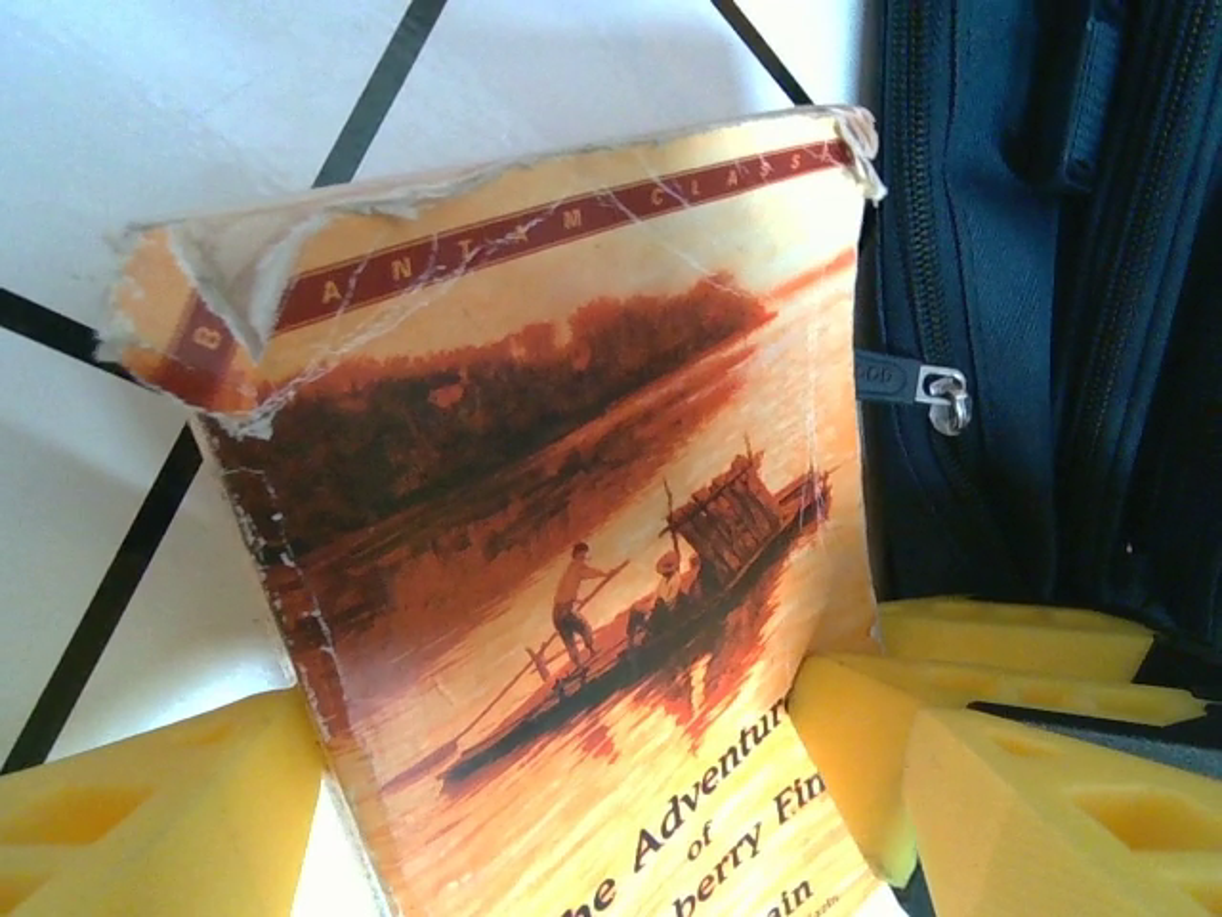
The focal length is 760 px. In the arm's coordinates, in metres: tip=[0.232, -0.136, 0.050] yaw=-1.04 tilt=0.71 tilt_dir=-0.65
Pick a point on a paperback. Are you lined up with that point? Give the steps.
Paperback: at (573, 516)
Where the gripper would land, going straight down: (560, 697)
Gap right in the picture ≈ 0.001 m
Gap up in the picture ≈ 0.026 m
Picture right, in the arm's axes = (cos(yaw), sin(yaw)) = (cos(-1.04), sin(-1.04)) = (0.506, -0.862)
Picture up, in the arm's axes = (-sin(yaw), cos(yaw)) = (0.862, 0.506)
Move = gap right × picture right + gap up × picture up = 0.001 × (0.506, -0.862) + 0.026 × (0.862, 0.506) = (0.023, 0.012) m
New position = tip + move = (0.232, -0.136) + (0.023, 0.012) = (0.255, -0.124) m
Distance to move = √(0.023² + 0.012²) = 0.026 m
Lined up (within 0.02 m)? 0.026 ≥ 0.02, so no
